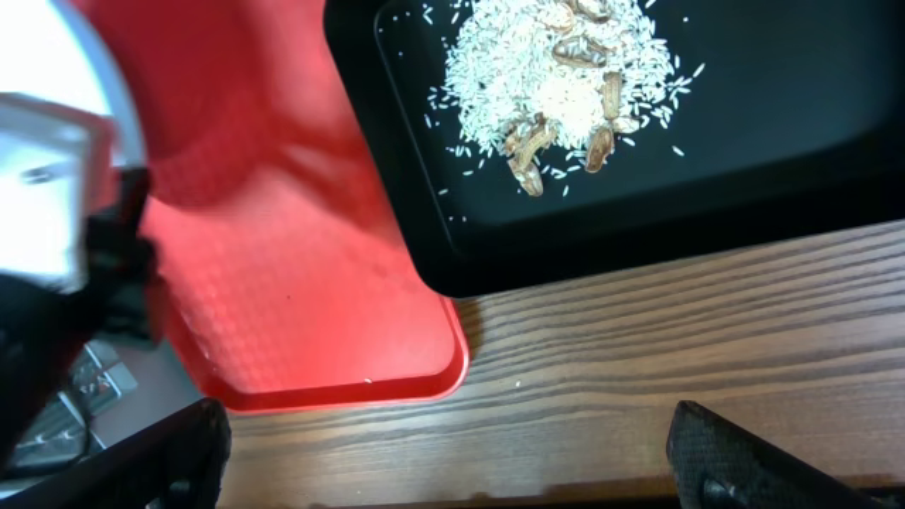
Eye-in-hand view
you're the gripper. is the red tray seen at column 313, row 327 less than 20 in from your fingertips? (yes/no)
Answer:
yes
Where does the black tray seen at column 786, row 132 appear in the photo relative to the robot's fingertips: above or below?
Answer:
above
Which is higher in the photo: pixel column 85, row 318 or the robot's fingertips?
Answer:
pixel column 85, row 318
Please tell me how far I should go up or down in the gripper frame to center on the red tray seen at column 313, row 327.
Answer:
6 in down
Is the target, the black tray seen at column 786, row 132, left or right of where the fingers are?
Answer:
right
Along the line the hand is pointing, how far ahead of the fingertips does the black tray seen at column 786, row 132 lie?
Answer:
6 in
